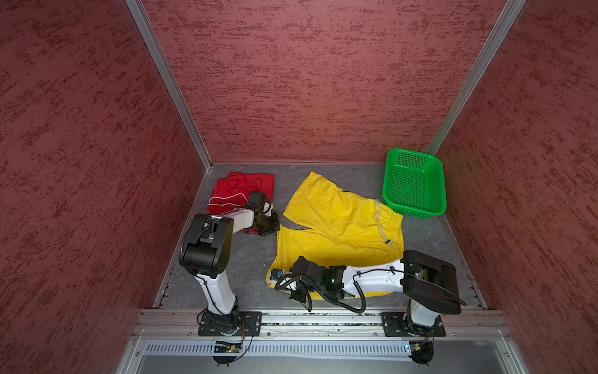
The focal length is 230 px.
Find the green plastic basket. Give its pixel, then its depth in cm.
(414, 185), 113.7 cm
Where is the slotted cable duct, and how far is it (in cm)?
(255, 348), 71.3 cm
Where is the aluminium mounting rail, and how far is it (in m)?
(150, 323), 0.775 m
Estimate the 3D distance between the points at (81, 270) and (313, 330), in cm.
66.9
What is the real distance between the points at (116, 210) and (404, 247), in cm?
101.2
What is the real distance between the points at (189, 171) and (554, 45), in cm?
137.0
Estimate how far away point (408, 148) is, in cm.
118.4
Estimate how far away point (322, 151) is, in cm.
120.8
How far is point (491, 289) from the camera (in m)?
0.823
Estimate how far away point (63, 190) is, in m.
0.524
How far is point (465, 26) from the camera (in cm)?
77.5
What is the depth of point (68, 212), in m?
0.533
